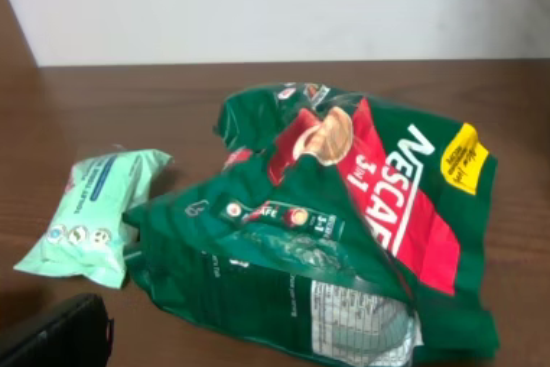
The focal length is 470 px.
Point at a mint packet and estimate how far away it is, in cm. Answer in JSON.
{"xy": [78, 249], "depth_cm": 32.6}
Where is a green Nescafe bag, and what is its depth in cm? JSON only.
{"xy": [312, 255], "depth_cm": 23.3}
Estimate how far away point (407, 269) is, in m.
0.268
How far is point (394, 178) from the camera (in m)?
0.316
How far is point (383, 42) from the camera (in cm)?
60.6
